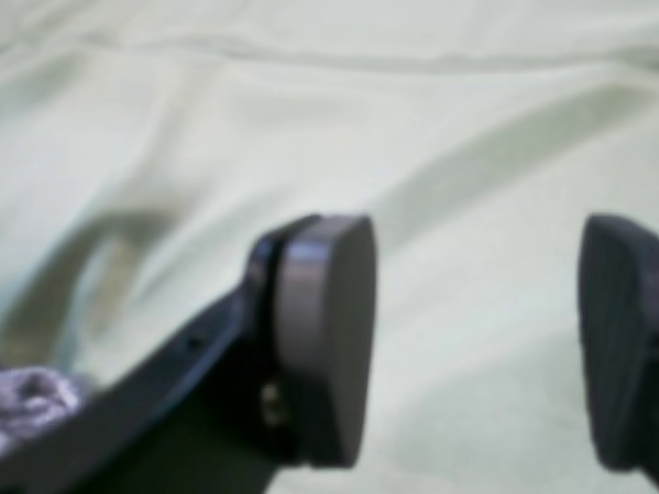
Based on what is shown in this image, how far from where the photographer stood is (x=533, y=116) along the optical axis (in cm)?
27.7

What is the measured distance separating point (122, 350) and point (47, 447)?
0.254m

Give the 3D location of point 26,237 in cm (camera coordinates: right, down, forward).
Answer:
(-16.3, -0.4, 38.5)

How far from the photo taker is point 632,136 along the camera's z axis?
0.249 m

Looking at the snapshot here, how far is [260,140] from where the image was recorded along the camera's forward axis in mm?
347

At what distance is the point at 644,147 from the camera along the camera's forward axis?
24.3 centimetres

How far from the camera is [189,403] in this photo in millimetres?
77

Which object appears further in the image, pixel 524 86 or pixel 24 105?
pixel 24 105

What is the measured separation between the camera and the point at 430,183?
0.283 meters

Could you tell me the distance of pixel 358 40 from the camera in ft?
1.164

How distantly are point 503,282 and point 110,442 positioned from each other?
198 millimetres

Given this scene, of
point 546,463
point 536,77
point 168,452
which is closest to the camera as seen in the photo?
point 168,452

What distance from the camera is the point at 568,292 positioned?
22.8cm

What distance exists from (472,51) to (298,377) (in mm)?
268

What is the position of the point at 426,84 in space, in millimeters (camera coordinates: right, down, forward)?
(51, -84, 317)

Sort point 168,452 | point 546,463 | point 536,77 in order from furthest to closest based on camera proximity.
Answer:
point 536,77, point 546,463, point 168,452

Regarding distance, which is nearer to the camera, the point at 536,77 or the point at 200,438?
the point at 200,438

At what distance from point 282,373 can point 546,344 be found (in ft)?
0.530

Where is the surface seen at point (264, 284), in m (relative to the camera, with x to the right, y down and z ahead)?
(-0.008, 0.005, 0.089)

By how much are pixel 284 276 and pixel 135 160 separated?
313 millimetres

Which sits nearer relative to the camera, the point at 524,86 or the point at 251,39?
the point at 524,86

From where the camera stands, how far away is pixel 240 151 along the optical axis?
0.349m

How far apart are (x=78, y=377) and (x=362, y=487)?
157 mm
